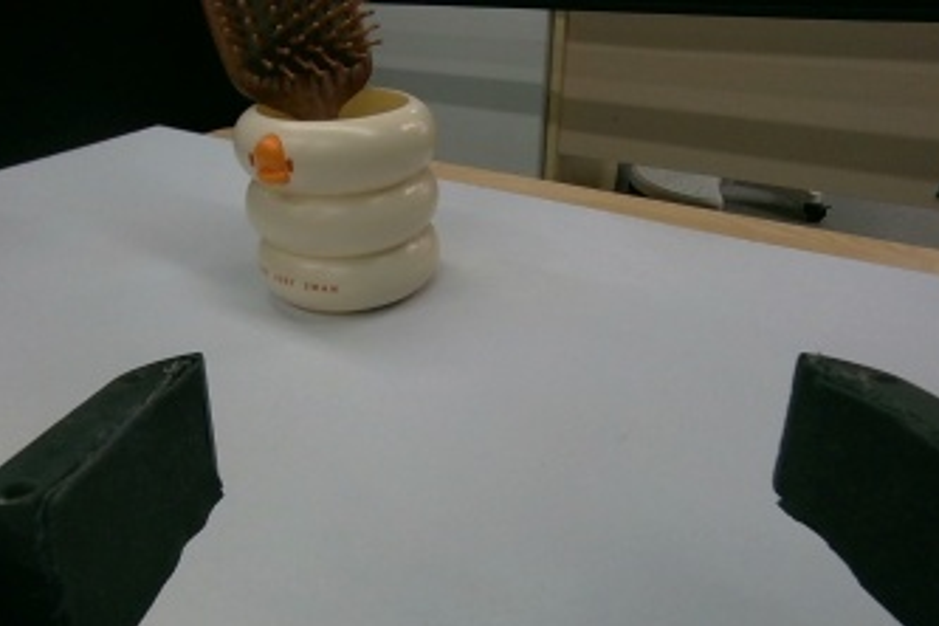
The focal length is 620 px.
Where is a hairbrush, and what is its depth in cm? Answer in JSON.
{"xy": [291, 46], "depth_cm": 29.8}
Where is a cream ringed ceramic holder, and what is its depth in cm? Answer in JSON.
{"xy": [342, 187], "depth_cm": 28.8}
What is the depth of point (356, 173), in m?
0.285
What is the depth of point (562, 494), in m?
0.221
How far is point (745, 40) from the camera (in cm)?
120.5
